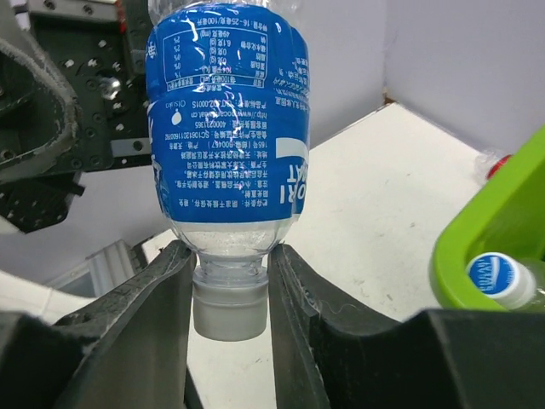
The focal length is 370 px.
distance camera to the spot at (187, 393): 58.5 centimeters
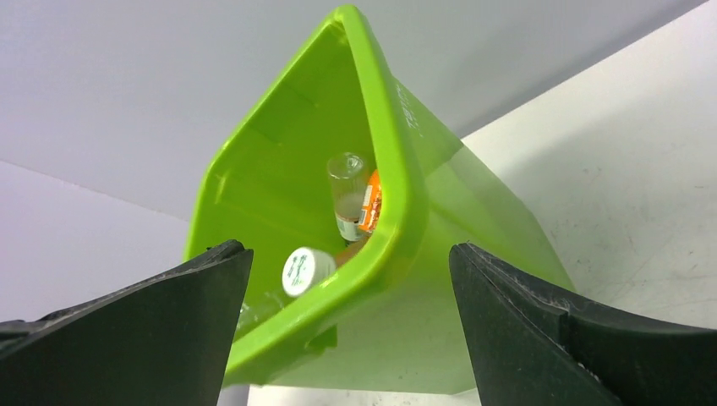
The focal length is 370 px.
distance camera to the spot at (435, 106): 64.3 centimeters
